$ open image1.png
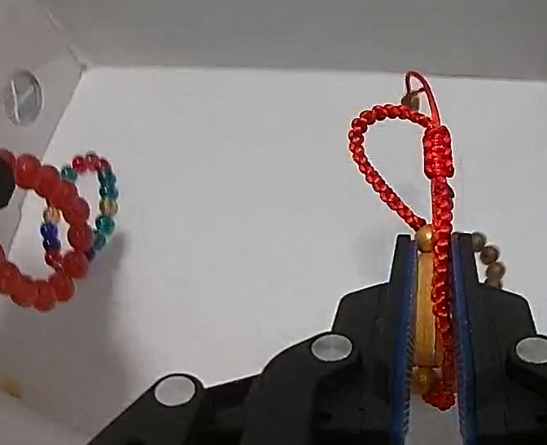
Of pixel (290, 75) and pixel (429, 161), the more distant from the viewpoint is pixel (290, 75).
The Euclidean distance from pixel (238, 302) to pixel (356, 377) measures 16.4 centimeters.
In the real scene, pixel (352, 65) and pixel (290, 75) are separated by 3.8 centimeters, point to point.
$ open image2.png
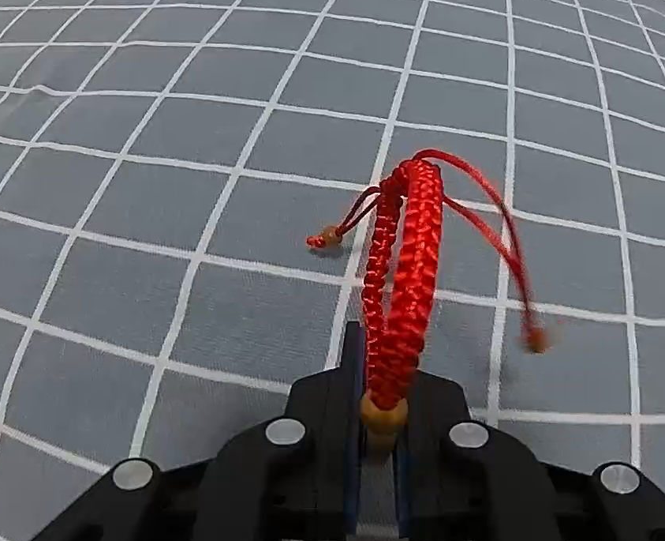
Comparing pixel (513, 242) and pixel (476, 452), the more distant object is pixel (513, 242).
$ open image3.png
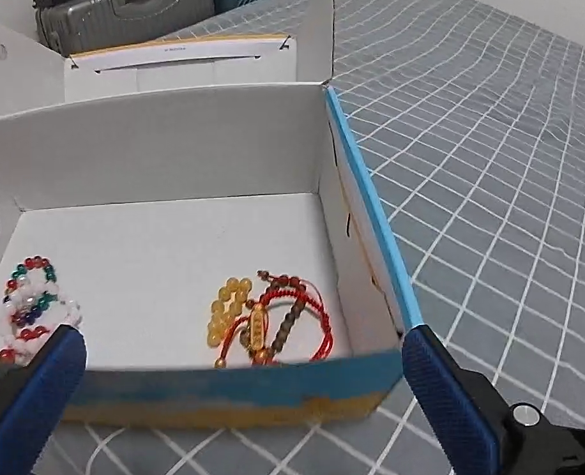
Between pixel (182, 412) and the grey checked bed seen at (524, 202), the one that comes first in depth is pixel (182, 412).
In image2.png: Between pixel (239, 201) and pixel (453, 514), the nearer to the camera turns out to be pixel (453, 514).
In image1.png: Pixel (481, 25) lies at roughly 21.4 centimeters from the camera.
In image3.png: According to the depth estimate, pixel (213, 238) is 34.9 centimeters from the camera.
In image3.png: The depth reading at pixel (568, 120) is 59.4 centimeters.
